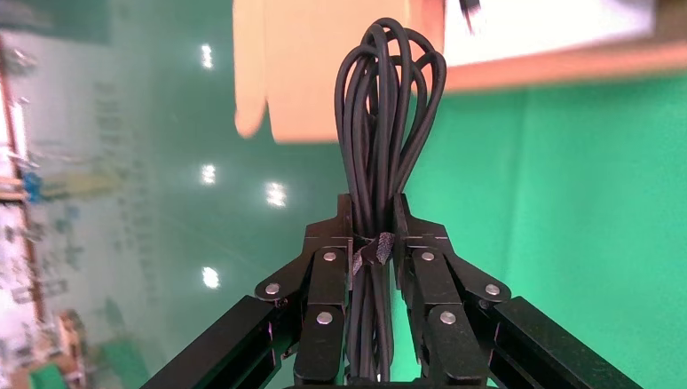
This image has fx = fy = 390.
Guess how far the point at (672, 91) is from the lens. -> Close to 22.8 cm.
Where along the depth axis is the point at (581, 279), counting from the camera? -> Its depth is about 27.6 cm.
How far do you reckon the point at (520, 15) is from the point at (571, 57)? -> About 4.9 cm.
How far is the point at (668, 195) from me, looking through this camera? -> Approximately 23.6 cm.
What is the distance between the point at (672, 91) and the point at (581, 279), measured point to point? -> The distance is about 13.5 cm.
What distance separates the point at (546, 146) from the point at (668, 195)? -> It's about 8.0 cm.
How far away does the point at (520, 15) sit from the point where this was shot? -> Roughly 27.9 cm.
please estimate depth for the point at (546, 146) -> 28.2 cm, roughly.
